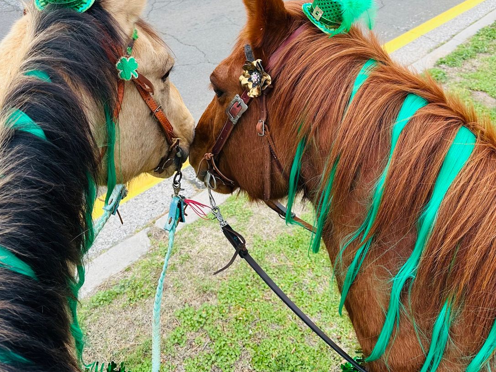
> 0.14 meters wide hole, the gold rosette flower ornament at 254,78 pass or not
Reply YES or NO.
YES
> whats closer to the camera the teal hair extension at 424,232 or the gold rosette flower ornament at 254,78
the teal hair extension
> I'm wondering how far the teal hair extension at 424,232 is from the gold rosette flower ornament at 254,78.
405 millimeters
